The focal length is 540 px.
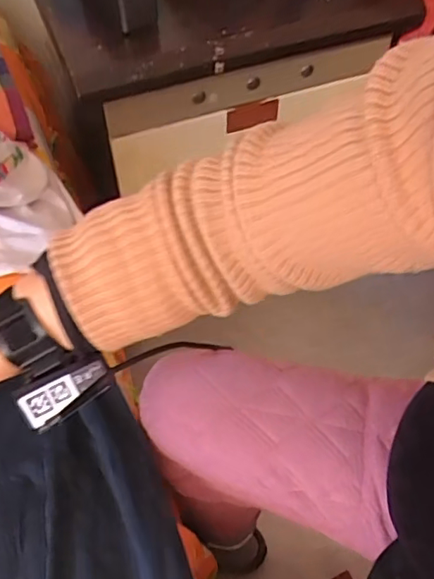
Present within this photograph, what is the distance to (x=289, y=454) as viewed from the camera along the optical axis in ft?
1.46

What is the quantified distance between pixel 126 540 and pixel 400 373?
0.78m

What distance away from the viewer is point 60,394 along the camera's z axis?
0.37 m

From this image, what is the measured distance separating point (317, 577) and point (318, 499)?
0.43 metres

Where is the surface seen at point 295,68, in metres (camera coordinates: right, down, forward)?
(0.112, -0.309, 0.866)

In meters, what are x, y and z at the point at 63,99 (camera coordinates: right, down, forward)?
(-0.269, -0.319, 1.015)

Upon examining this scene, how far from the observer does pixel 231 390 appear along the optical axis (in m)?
0.46

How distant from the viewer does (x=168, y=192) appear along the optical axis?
1.146 feet

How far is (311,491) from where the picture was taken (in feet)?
1.47

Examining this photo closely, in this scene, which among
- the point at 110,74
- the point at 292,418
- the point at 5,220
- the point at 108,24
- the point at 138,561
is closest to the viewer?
the point at 138,561

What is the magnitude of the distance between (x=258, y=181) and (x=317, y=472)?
0.26m

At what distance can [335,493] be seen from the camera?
44.6 centimetres

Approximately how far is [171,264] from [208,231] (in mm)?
31

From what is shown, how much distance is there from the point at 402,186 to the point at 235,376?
9.97 inches

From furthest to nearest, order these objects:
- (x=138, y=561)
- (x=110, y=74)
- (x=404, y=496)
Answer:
(x=110, y=74) > (x=138, y=561) > (x=404, y=496)

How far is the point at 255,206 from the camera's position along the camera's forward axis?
31.1 cm

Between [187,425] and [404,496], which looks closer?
[404,496]

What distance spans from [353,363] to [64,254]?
799 mm

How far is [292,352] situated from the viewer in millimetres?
1037

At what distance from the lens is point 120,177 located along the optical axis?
876 millimetres

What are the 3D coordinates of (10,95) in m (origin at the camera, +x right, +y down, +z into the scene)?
(-0.284, -0.255, 0.793)

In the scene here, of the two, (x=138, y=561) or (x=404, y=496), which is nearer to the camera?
(x=404, y=496)

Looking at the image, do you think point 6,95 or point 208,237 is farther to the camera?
point 6,95
